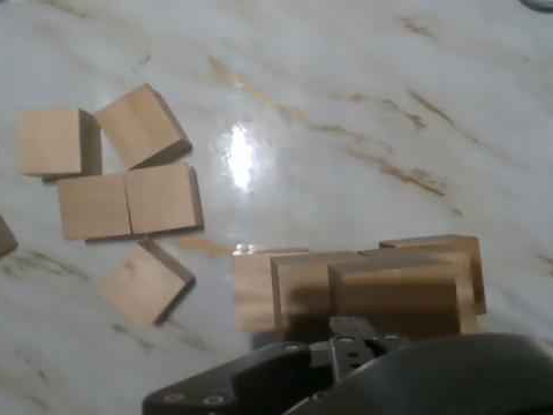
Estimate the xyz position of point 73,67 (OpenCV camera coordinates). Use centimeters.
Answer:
(-17.2, -11.9, 43.9)

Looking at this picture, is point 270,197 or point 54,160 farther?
point 270,197

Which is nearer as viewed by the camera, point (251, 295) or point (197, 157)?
point (251, 295)

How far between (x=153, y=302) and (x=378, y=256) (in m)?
0.173

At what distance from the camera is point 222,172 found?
44.3 centimetres

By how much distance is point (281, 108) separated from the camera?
444mm

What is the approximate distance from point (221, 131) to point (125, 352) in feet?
0.670

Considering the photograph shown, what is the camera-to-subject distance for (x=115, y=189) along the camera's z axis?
391 millimetres

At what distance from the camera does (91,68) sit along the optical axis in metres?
0.439

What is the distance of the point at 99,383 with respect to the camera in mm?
439

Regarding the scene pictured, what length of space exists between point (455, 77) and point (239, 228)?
0.734ft

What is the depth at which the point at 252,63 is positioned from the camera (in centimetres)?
44.3

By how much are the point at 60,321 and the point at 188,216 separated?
153mm

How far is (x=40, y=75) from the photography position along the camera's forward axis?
1.436 feet

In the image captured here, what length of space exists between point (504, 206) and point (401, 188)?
88 millimetres

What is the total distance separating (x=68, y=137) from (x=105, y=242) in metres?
0.096

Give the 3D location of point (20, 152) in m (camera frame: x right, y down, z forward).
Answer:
(-0.195, -0.042, 0.392)

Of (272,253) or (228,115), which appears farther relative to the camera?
(228,115)

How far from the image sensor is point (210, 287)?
0.442 m

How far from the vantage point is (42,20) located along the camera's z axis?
1.437 feet

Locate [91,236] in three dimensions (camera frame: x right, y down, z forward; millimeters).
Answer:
(-140, 22, 391)
